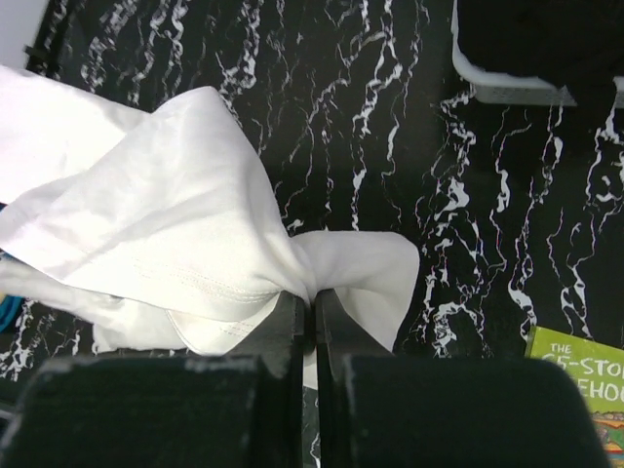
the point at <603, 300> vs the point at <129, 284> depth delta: 9.7 inches
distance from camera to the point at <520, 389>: 1.3 inches
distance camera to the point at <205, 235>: 6.0 inches
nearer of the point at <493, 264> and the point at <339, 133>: The point at <493, 264>
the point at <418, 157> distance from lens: 19.4 inches
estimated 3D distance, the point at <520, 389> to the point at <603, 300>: 19.2 inches
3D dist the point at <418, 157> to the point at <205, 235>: 15.6 inches
